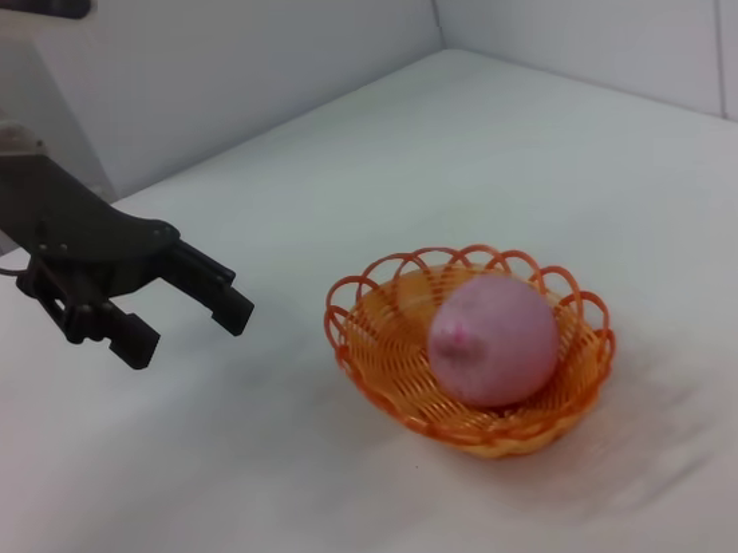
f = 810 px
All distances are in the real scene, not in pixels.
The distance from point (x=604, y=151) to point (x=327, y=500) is 13.4 inches.
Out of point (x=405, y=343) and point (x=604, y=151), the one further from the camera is point (x=604, y=151).
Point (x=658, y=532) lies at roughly 12.9 inches from the camera.
